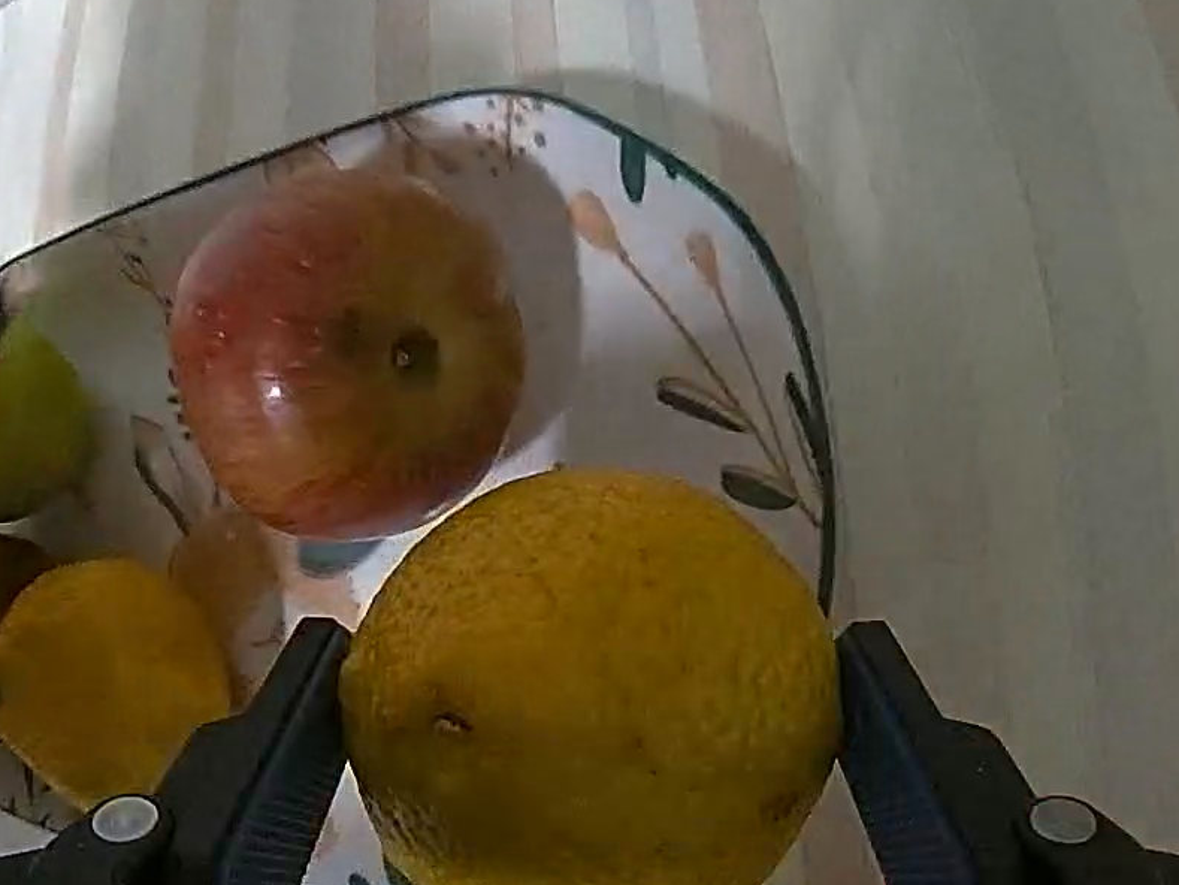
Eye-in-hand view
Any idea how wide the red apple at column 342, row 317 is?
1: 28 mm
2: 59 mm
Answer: 2: 59 mm
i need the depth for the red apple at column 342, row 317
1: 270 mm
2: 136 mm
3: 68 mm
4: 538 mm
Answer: 2: 136 mm
